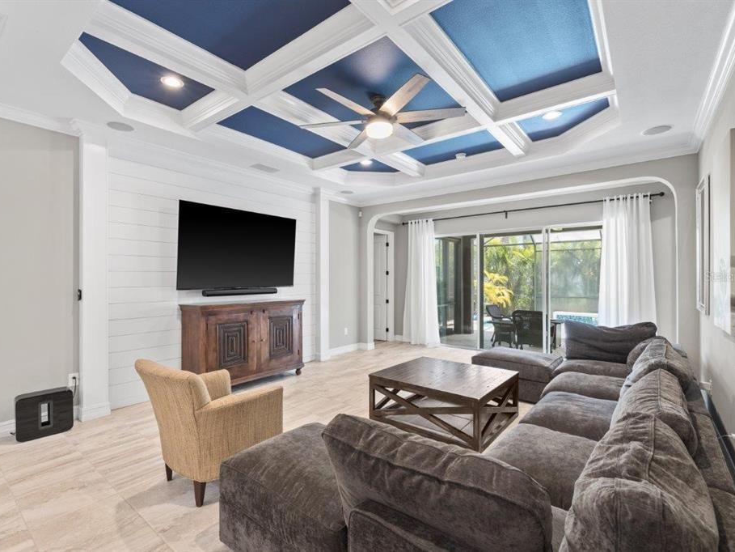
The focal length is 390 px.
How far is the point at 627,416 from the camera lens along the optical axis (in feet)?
4.84

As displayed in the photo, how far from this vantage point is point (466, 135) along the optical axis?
4271 mm

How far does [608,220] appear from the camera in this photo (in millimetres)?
5414

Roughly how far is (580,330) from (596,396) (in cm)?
138

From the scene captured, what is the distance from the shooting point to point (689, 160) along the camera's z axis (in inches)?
166

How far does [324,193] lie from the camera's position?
6.14 m

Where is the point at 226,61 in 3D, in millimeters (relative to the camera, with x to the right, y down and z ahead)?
(-1033, -1571, 2773)

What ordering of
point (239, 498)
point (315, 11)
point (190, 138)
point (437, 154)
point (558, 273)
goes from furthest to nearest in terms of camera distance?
point (558, 273) → point (437, 154) → point (190, 138) → point (315, 11) → point (239, 498)

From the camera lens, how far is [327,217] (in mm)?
6288

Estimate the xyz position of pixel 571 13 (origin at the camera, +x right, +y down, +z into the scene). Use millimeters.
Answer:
(1225, -1584, 2381)

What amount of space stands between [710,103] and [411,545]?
12.4 feet

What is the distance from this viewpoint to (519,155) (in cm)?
464

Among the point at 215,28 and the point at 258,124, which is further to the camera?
the point at 258,124

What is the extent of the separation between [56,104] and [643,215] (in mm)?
6459

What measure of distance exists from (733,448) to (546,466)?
1.41 m

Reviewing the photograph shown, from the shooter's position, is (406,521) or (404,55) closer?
(406,521)

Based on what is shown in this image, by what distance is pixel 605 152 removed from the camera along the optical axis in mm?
4367

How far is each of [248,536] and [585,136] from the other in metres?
4.50

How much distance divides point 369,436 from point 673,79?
321 cm

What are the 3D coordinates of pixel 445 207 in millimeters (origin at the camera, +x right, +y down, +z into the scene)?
(1299, -1156, 6568)

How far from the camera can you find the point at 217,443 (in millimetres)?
2202

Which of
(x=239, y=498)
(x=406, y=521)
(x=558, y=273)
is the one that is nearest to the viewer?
(x=406, y=521)

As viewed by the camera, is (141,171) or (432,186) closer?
(141,171)
